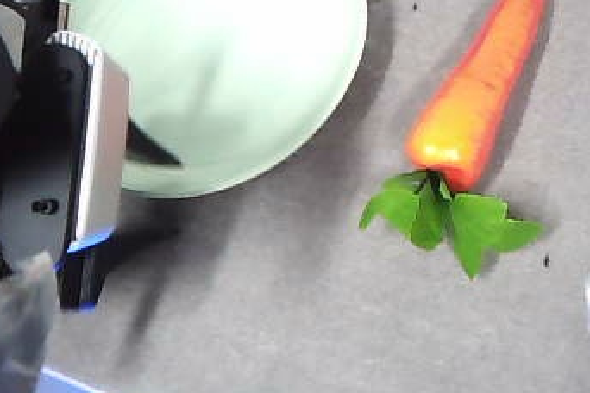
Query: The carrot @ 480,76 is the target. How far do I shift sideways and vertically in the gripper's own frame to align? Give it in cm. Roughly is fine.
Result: 7 centimetres right; 4 centimetres down
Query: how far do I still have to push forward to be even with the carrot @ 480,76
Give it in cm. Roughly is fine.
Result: 25 centimetres
